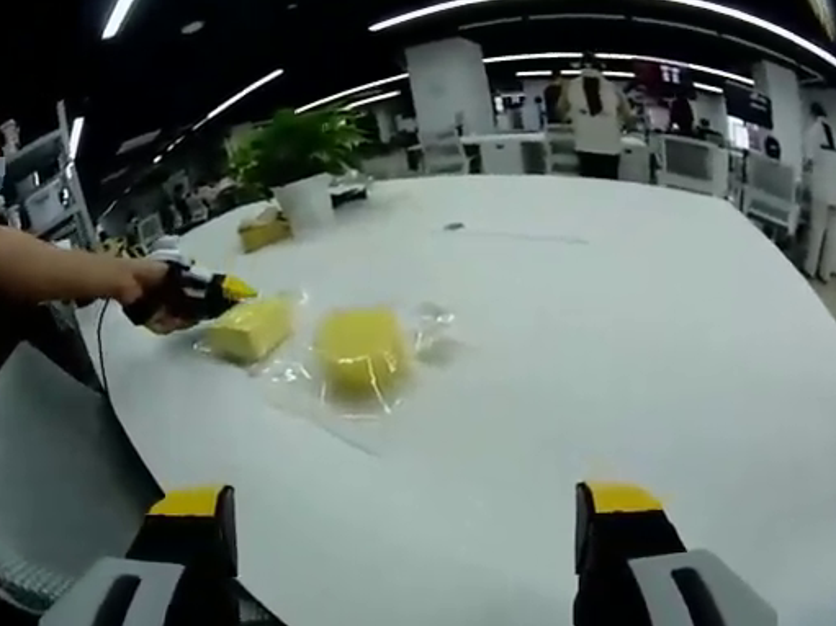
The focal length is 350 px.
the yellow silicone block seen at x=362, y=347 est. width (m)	0.075
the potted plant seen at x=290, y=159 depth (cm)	73.2
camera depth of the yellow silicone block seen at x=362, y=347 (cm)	27.9
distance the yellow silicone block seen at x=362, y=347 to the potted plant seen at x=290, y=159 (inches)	26.7
